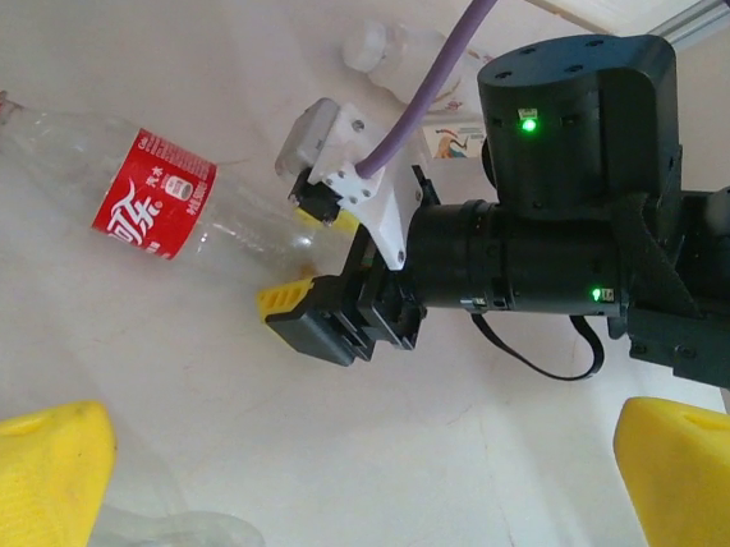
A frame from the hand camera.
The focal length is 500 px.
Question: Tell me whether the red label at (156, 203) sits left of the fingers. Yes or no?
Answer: Yes.

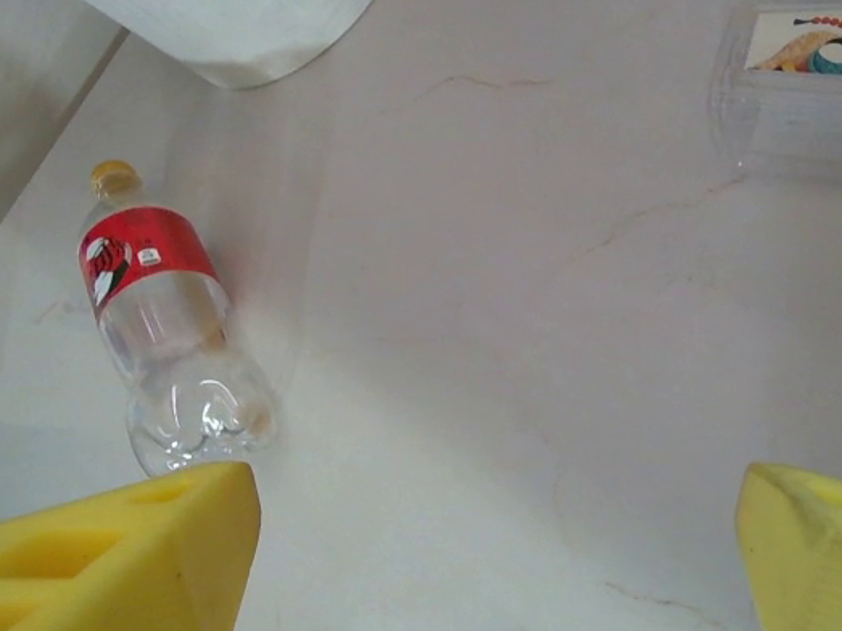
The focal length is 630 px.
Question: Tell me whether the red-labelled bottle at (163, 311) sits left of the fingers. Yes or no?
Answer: Yes.

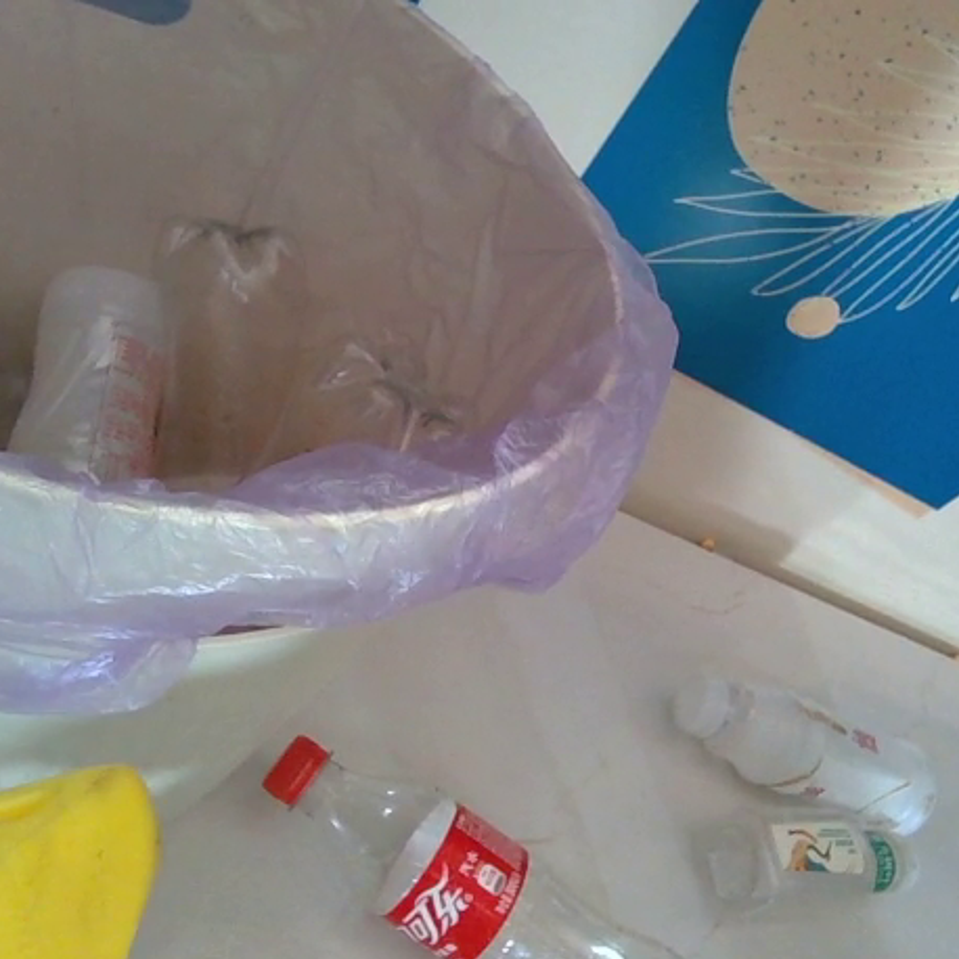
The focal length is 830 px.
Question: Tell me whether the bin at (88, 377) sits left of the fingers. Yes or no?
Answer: Yes.

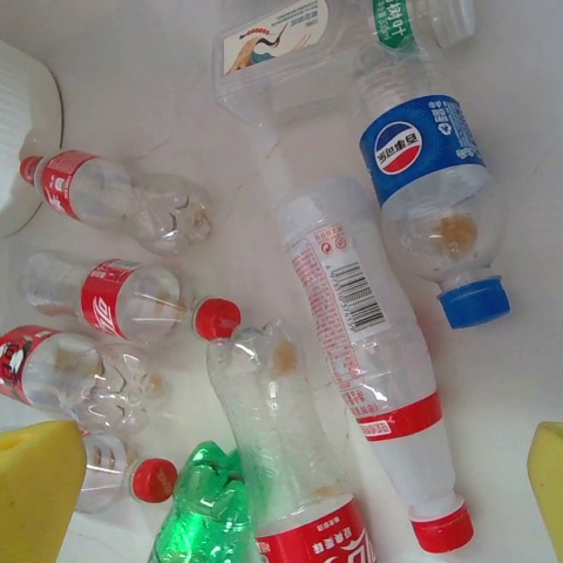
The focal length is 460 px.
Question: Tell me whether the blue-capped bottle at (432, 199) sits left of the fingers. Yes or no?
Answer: No.

